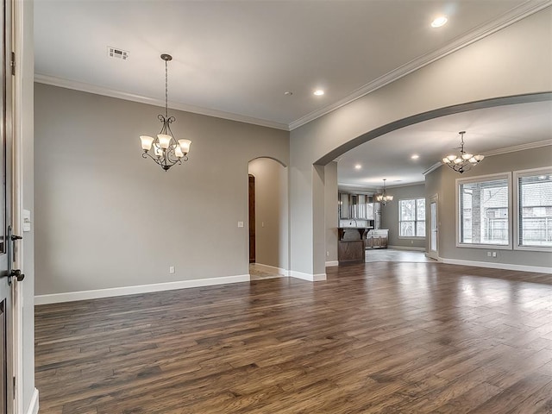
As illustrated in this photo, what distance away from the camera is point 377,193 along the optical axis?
15.4m

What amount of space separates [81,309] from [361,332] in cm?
368

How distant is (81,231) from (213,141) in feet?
8.85

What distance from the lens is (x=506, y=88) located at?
3012 millimetres

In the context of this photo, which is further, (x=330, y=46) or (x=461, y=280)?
(x=461, y=280)

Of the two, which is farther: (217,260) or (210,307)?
(217,260)

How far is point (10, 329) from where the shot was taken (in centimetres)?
140

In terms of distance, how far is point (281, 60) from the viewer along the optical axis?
3.98m

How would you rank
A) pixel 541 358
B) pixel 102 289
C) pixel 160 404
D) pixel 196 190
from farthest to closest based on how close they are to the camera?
pixel 196 190 > pixel 102 289 > pixel 541 358 > pixel 160 404

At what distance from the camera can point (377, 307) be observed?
13.9ft

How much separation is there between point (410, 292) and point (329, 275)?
197 cm

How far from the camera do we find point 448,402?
78.5 inches

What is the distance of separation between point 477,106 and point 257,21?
2.65 meters

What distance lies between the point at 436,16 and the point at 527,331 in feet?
11.6

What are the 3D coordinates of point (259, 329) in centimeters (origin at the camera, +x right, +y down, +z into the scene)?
(-19, 137, 333)

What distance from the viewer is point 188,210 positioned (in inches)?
217

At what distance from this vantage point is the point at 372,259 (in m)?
10.2

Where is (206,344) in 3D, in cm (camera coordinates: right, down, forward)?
(-68, 135, 293)

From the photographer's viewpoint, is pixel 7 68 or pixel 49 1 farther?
pixel 49 1

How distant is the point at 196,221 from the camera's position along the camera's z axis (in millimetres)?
5574

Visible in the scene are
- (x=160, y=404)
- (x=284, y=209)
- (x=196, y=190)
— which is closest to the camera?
(x=160, y=404)

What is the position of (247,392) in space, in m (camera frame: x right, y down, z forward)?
(-0.20, 1.30, 2.10)

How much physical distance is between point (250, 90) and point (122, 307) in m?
3.79
